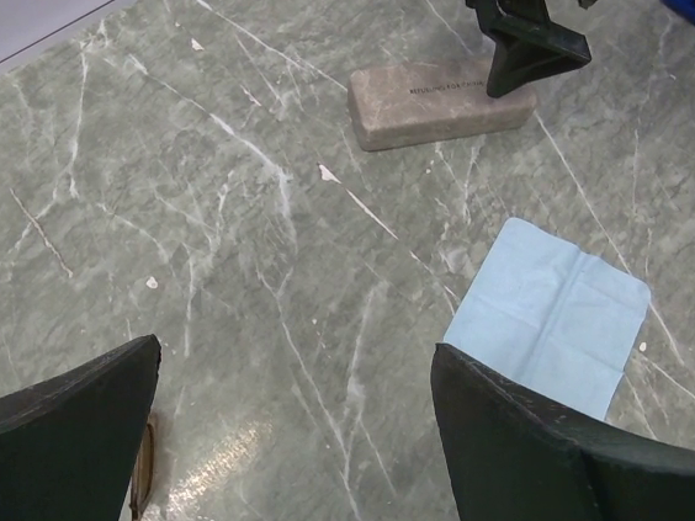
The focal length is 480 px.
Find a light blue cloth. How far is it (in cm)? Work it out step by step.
Pixel: (548, 315)
Opposite edges: (474, 278), (627, 355)
Apparent size = √((627 - 474)² + (355 - 278)²) = 171 px
Real size ≈ 13.3 cm
Distance from the camera = focal length · real size / apparent size = 480 · 13.3 / 171 = 37.3 cm
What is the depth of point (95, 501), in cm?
10.8
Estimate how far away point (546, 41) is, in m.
0.31
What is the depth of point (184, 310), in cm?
38.3
